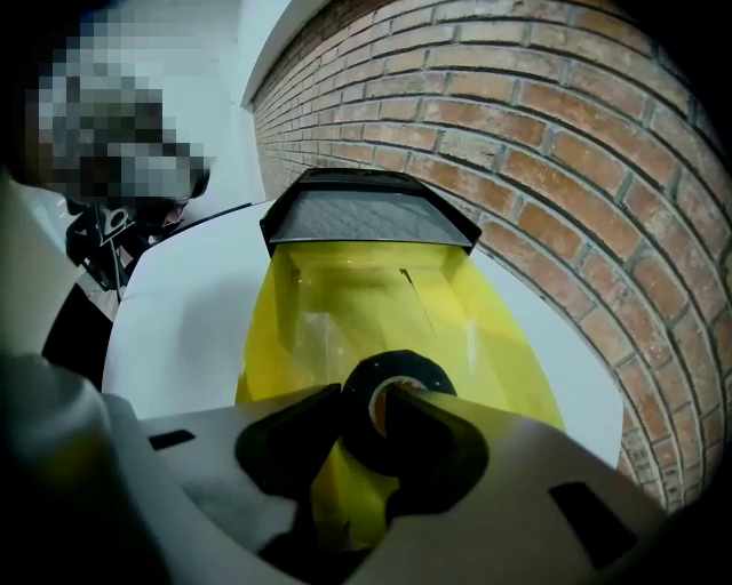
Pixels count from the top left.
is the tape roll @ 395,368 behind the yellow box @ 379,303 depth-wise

no

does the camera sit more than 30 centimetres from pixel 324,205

no

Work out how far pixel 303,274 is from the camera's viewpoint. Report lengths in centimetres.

18.1

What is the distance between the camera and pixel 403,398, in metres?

0.080

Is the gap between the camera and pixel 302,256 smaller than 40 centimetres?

yes

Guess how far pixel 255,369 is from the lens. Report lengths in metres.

0.090

